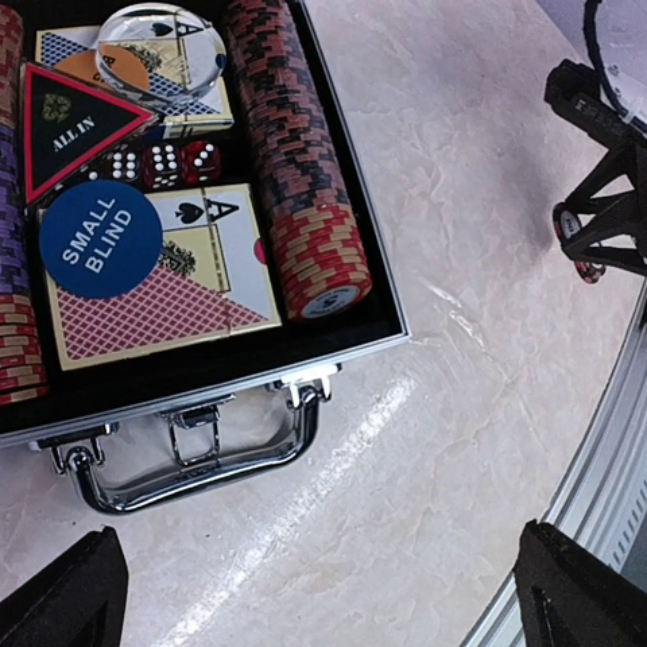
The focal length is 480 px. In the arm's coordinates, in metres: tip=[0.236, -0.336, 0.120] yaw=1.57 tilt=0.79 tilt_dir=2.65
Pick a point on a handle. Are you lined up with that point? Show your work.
Handle: pixel (193, 477)
Going straight down, the gripper lands at: (206, 495)
Gap right in the image ≈ -0.008 m
Gap up in the image ≈ 0.009 m
Image right, in the arm's axes = (cos(yaw), sin(yaw)) = (cos(1.57), sin(1.57)) = (0.001, 1.000)
Image up, in the arm's axes = (-sin(yaw), cos(yaw)) = (-1.000, 0.001)
Move = gap right × image right + gap up × image up = -0.008 × (0.001, 1.000) + 0.009 × (-1.000, 0.001) = (-0.009, -0.008) m
Target = tip + move = (0.236, -0.336) + (-0.009, -0.008) = (0.227, -0.344) m
Length of the move = √((-0.009)² + (-0.008)²) = 0.012 m
Lined up (within 0.02 m)? 0.012 < 0.02, so yes
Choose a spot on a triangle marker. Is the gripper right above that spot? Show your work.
Triangle marker: pixel (76, 120)
Going straight down, the gripper lands at: (206, 495)
Gap right in the image ≈ -0.068 m
Gap up in the image ≈ 0.144 m
Image right, in the arm's axes = (cos(yaw), sin(yaw)) = (cos(1.57), sin(1.57)) = (0.001, 1.000)
Image up, in the arm's axes = (-sin(yaw), cos(yaw)) = (-1.000, 0.001)
Move = gap right × image right + gap up × image up = -0.068 × (0.001, 1.000) + 0.144 × (-1.000, 0.001) = (-0.144, -0.068) m
Target = tip + move = (0.236, -0.336) + (-0.144, -0.068) = (0.092, -0.404) m
Length of the move = √((-0.144)² + (-0.068)²) = 0.159 m
Lined up (within 0.02 m)? 0.159 ≥ 0.02, so no
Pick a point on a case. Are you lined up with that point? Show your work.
Case: pixel (183, 384)
Going straight down, the gripper lands at: (206, 495)
Gap right in the image ≈ -0.015 m
Gap up in the image ≈ 0.045 m
Image right, in the arm's axes = (cos(yaw), sin(yaw)) = (cos(1.57), sin(1.57)) = (0.001, 1.000)
Image up, in the arm's axes = (-sin(yaw), cos(yaw)) = (-1.000, 0.001)
Move = gap right × image right + gap up × image up = -0.015 × (0.001, 1.000) + 0.045 × (-1.000, 0.001) = (-0.045, -0.015) m
Target = tip + move = (0.236, -0.336) + (-0.045, -0.015) = (0.191, -0.351) m
Length of the move = √((-0.045)² + (-0.015)²) = 0.047 m
Lined up (within 0.02 m)? 0.047 ≥ 0.02, so no
